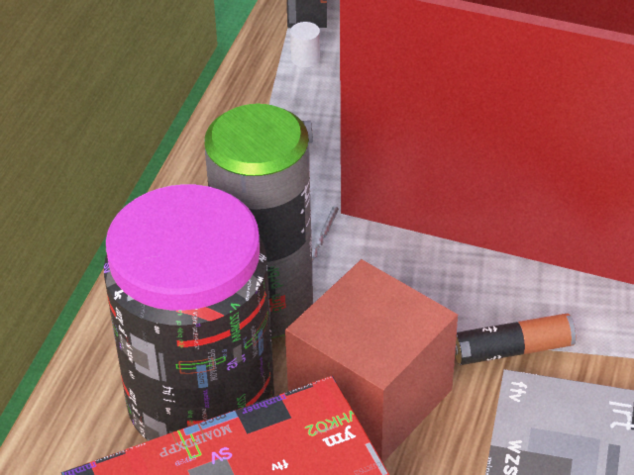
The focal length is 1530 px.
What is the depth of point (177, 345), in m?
0.729
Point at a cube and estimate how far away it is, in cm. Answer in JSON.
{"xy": [376, 351], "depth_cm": 76.6}
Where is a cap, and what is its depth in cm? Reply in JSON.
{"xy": [305, 45], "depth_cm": 100.2}
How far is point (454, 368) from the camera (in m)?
0.838
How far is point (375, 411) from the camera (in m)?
0.766
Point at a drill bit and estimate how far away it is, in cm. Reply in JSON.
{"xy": [325, 231], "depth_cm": 90.5}
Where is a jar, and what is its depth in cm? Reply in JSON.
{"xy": [188, 307], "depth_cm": 71.4}
